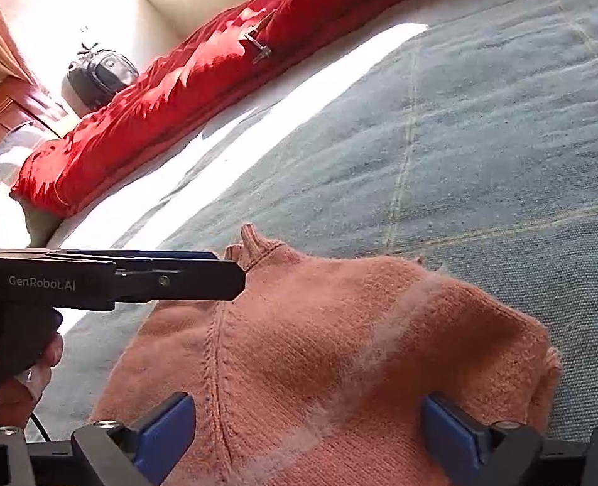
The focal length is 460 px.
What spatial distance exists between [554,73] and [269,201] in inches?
10.22

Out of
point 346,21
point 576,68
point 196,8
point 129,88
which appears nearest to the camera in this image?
point 576,68

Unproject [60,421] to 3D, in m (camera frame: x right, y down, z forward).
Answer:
(-0.241, 0.172, 0.399)

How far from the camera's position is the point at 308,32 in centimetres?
73.0

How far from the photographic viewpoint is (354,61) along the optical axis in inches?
21.68

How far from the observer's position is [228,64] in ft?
2.692

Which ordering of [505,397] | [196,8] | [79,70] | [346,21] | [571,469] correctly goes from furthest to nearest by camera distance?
[196,8] → [79,70] → [346,21] → [505,397] → [571,469]

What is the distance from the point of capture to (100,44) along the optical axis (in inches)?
81.98

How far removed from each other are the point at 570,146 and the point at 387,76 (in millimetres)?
253

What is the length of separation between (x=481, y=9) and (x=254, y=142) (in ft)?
1.037

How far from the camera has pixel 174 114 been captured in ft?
3.043

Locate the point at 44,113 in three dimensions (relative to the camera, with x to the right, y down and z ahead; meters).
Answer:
(-1.045, -0.557, 1.678)

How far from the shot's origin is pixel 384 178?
0.319 metres

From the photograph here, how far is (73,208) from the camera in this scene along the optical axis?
49.71 inches

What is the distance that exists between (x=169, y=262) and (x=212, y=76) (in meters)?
0.742

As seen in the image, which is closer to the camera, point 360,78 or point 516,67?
point 516,67

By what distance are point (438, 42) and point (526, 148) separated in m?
0.241

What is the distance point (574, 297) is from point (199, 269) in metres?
0.158

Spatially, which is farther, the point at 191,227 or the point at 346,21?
the point at 346,21

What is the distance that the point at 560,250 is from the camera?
0.190 m

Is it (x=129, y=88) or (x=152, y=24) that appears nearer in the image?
(x=129, y=88)

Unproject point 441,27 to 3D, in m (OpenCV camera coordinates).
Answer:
(0.154, -0.242, 0.464)

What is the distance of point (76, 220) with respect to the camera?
1164mm
